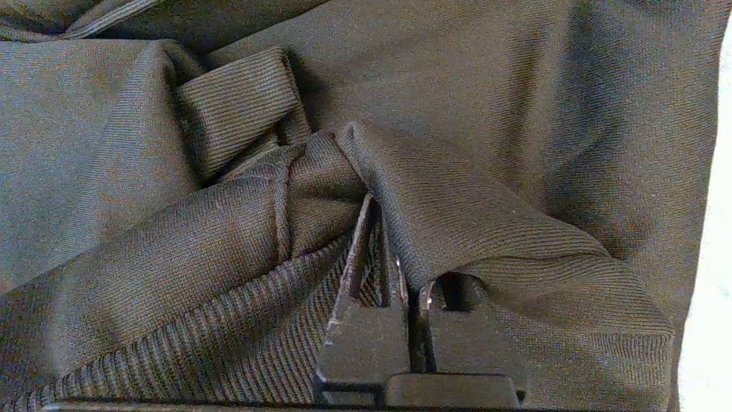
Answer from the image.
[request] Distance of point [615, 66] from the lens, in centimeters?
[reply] approx. 13.0 centimeters
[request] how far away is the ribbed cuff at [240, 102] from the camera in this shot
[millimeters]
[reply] approx. 149 millimeters
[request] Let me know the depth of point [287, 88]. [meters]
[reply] approx. 0.147 meters
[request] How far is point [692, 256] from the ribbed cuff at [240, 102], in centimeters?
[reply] approx. 17.9 centimeters
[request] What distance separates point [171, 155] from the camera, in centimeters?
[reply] approx. 14.6 centimeters
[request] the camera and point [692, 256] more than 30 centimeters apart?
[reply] no
